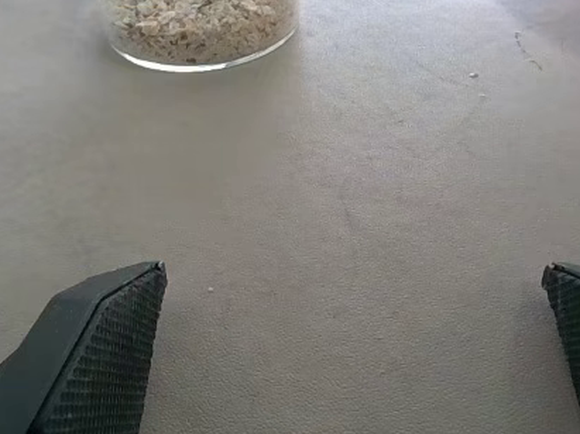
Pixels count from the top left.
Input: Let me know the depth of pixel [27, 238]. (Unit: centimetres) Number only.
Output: 12.1
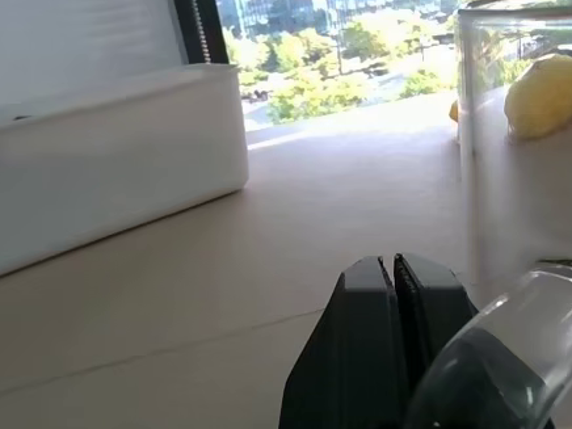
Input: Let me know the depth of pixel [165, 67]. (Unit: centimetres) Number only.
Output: 66.4
